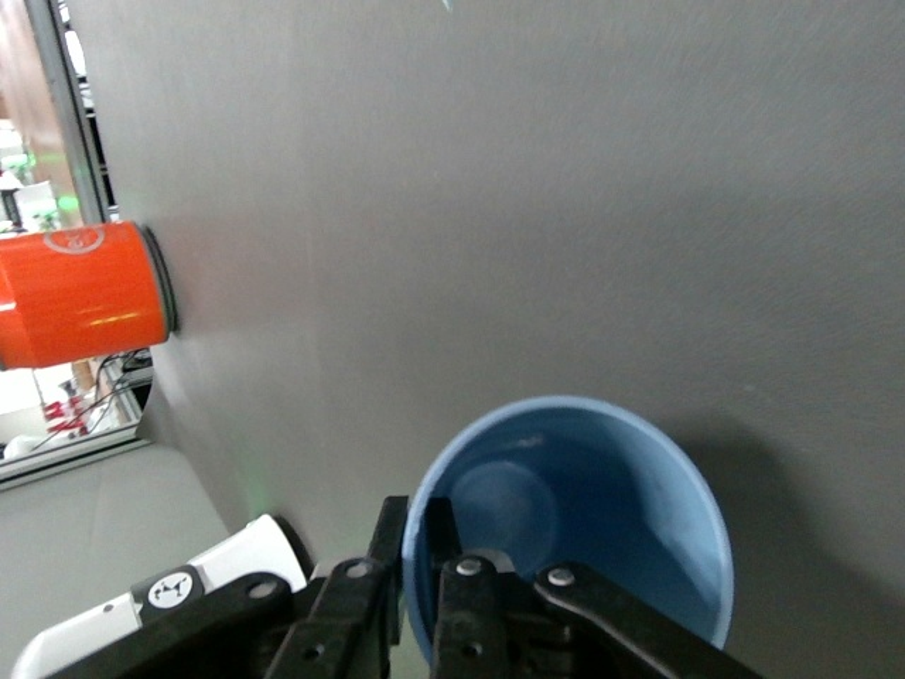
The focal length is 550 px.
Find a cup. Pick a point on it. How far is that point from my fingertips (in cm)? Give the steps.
Where the fingertips would meet: at (422, 552), depth: about 16.4 cm
Cup: at (566, 538), depth: about 19.5 cm
Forward = object depth - fingertip depth = 19.5 - 16.4 = 3.1 cm
Right of the fingertips: about 4.9 cm
Down from the fingertips: about 0.7 cm
Total distance = sqrt(forward^2 + right^2 + down^2) = sqrt(3.1^2 + 4.9^2 + 0.7^2) = 5.8 cm
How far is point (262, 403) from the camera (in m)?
0.537
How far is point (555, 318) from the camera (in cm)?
20.7
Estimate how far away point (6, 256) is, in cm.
65.6
